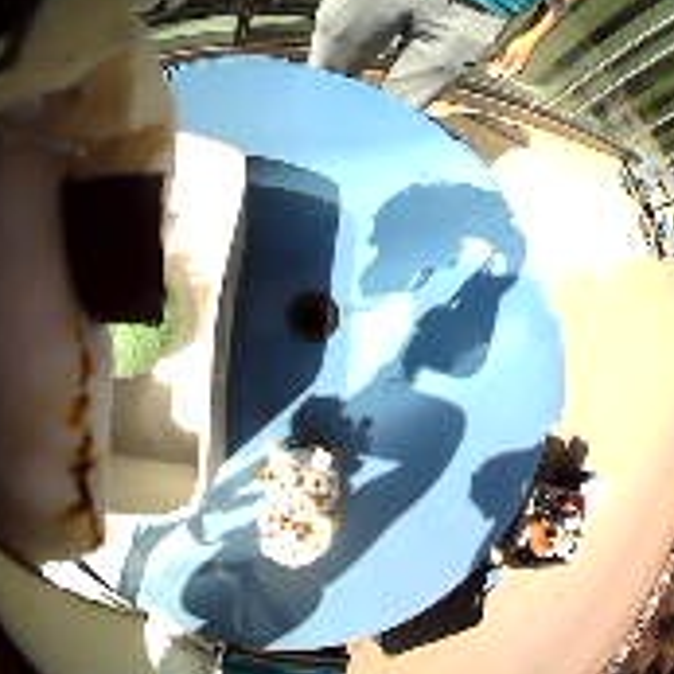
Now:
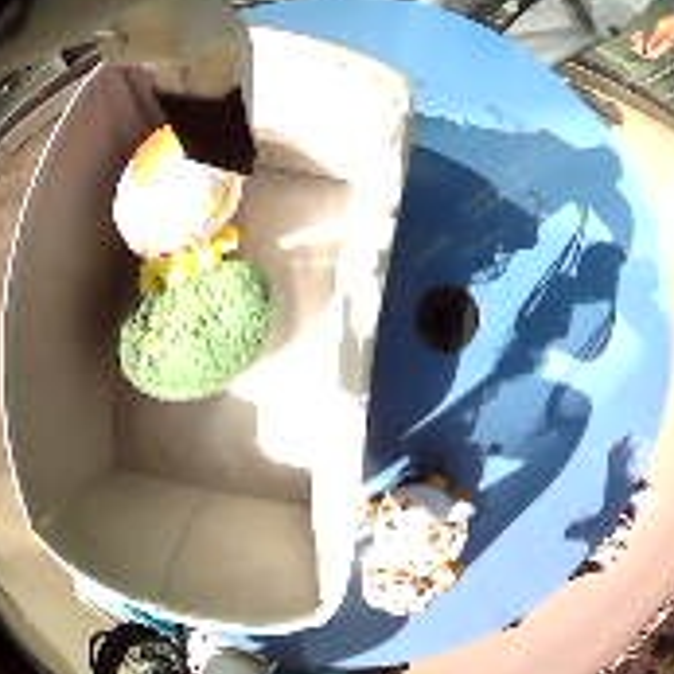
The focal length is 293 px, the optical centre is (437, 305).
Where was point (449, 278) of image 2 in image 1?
[313, 285]
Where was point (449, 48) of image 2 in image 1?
[321, 103]
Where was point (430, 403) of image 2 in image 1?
[299, 385]
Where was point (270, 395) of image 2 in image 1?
[180, 378]
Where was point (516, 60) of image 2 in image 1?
[381, 105]
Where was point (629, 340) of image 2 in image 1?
[496, 327]
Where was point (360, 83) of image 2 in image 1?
[220, 156]
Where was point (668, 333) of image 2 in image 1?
[543, 318]
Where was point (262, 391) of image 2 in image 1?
[175, 375]
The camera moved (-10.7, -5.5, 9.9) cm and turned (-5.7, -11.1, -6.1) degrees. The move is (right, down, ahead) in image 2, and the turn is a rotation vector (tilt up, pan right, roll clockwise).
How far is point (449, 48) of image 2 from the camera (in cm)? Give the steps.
In image 1: (321, 103)
Lens distortion: too large to triangulate
Depth by eye ≈ 36.1 cm
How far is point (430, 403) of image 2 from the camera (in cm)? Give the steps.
In image 1: (299, 385)
Lens distortion: too large to triangulate
Depth by eye ≈ 30.8 cm
